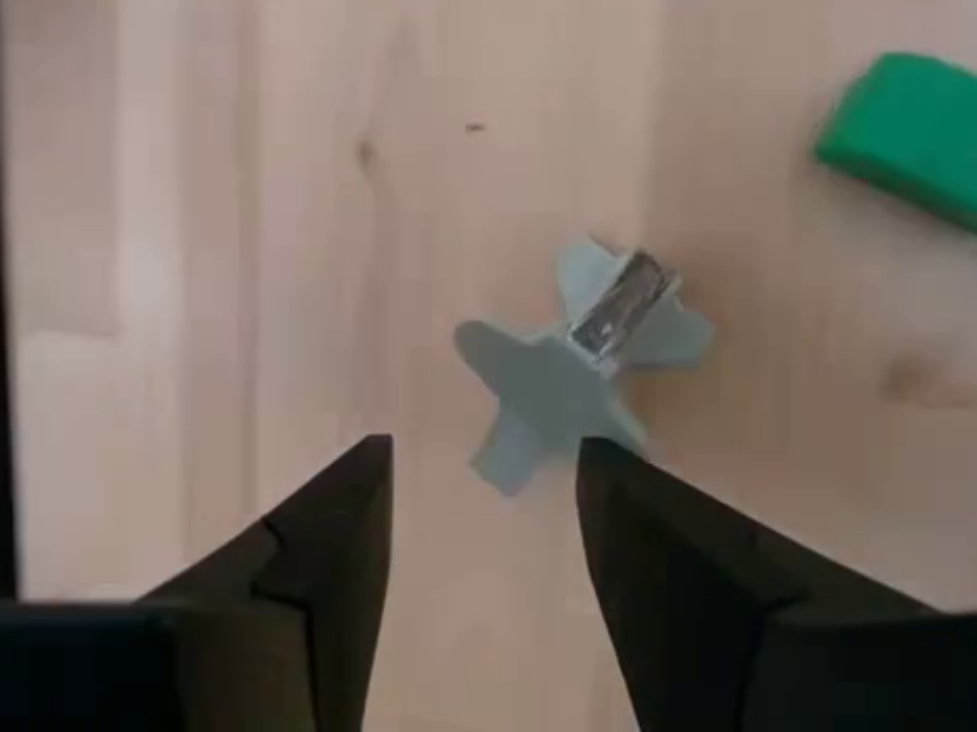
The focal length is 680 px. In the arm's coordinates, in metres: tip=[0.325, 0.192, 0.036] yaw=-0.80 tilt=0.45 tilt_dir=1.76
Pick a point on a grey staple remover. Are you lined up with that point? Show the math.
Grey staple remover: pixel (579, 366)
Spot straight below the gripper: (547, 421)
Offset right in the image ~ 0.008 m
Offset up in the image ~ 0.013 m
Image right, in the arm's axes = (cos(yaw), sin(yaw)) = (cos(-0.80), sin(-0.80)) = (0.697, -0.717)
Image up, in the arm's axes = (-sin(yaw), cos(yaw)) = (0.717, 0.697)
Move = offset right * image right + offset up * image up = 0.008 * (0.697, -0.717) + 0.013 * (0.717, 0.697) = (0.015, 0.003) m
Goal = tip + move = (0.325, 0.192) + (0.015, 0.003) = (0.340, 0.195) m
Length of the move = sqrt(0.015**2 + 0.003**2) = 0.015 m
Lined up (within 0.02 m)? 0.015 < 0.02, so yes
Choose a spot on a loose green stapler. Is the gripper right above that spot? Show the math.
Loose green stapler: pixel (957, 120)
Spot straight below the gripper: (547, 421)
Offset right in the image ~ 0.066 m
Offset up in the image ~ 0.055 m
Image right, in the arm's axes = (cos(yaw), sin(yaw)) = (cos(-0.80), sin(-0.80)) = (0.697, -0.717)
Image up, in the arm's axes = (-sin(yaw), cos(yaw)) = (0.717, 0.697)
Move = offset right * image right + offset up * image up = 0.066 * (0.697, -0.717) + 0.055 * (0.717, 0.697) = (0.085, -0.009) m
Goal = tip + move = (0.325, 0.192) + (0.085, -0.009) = (0.410, 0.183) m
Length of the move = sqrt(0.085**2 + (-0.009)**2) = 0.085 m
Lined up (within 0.02 m)? 0.085 >= 0.02, so no
